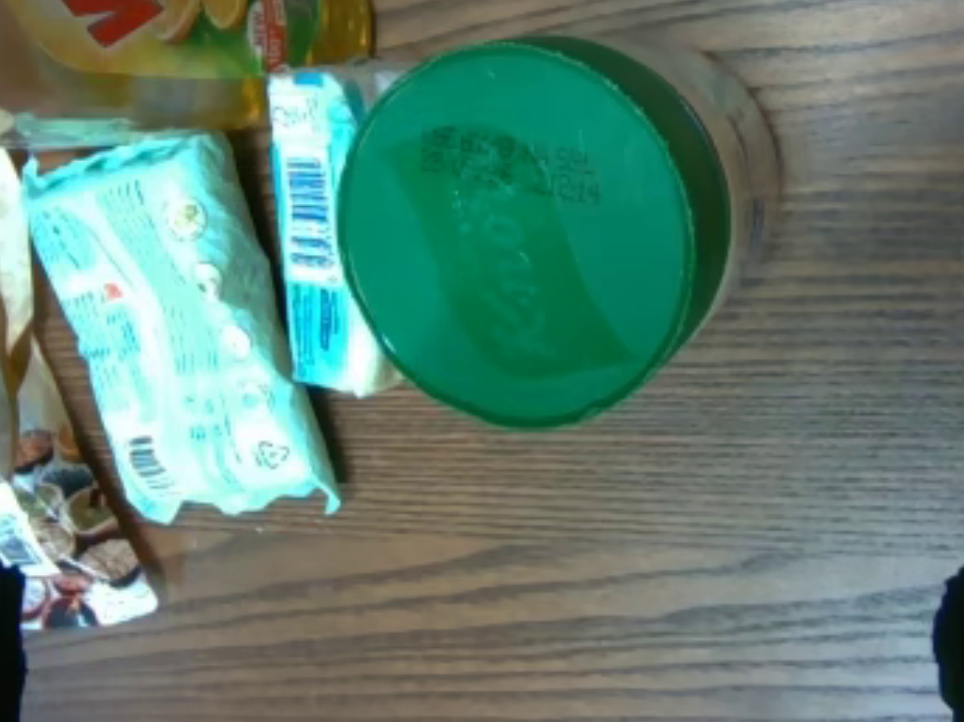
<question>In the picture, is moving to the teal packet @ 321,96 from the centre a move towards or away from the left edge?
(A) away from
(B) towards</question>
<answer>(B) towards</answer>
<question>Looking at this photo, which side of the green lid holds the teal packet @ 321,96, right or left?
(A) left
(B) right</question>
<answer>(A) left</answer>
